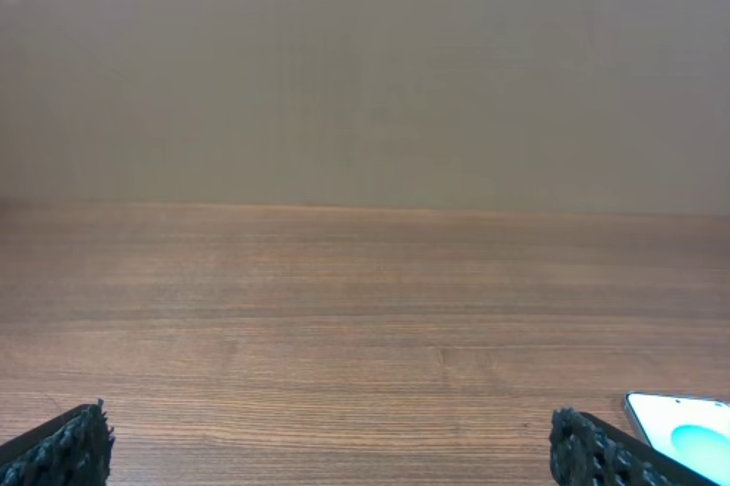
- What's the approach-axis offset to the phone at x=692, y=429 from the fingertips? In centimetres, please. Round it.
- Around 16 centimetres
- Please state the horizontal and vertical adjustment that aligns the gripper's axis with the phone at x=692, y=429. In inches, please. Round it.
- Right by 9 inches and down by 6 inches
